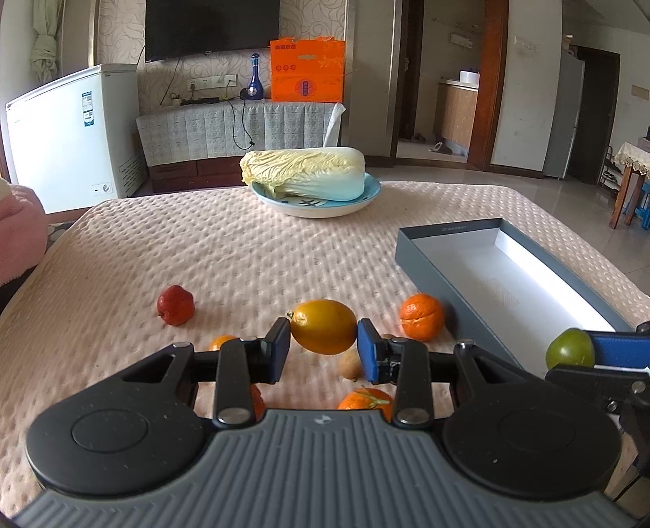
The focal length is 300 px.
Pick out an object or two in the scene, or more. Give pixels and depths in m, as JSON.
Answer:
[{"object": "bedspread", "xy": [171, 244], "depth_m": 0.365}, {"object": "box", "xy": [443, 280], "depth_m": 0.260}, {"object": "tangerine", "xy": [421, 317], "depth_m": 0.238}, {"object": "cabbage", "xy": [303, 173], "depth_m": 0.440}, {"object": "yellow-orange fruit", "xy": [324, 326], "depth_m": 0.154}, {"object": "red fruit", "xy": [176, 305], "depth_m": 0.243}]

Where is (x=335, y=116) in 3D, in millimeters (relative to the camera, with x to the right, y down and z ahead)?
(63, -788, 1608)

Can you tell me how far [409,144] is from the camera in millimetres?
3017

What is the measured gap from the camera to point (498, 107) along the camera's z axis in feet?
6.99

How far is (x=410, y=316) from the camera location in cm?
24.3

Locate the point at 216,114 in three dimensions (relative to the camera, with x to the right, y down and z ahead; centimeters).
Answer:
(-61.0, -79.3, 151.1)

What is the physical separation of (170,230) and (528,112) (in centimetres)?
310.8

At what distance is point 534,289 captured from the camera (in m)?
0.31

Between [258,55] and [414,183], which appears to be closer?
[414,183]

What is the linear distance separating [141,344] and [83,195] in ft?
5.79

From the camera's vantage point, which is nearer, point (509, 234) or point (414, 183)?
point (509, 234)

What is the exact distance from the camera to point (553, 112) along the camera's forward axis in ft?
7.19

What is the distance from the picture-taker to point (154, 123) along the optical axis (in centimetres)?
146.0

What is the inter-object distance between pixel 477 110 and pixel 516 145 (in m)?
0.53

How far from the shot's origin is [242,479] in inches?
1.61

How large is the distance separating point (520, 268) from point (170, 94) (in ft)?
7.31

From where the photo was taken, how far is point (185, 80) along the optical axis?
1686 mm

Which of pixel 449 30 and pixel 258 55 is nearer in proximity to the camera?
pixel 258 55
